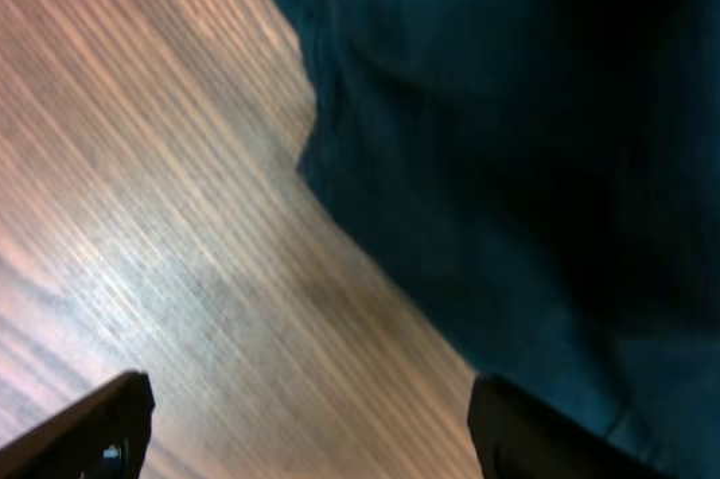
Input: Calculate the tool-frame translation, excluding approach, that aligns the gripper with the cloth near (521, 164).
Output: Right 6.2 cm; up 3.7 cm.
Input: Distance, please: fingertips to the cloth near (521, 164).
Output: 9.0 cm.
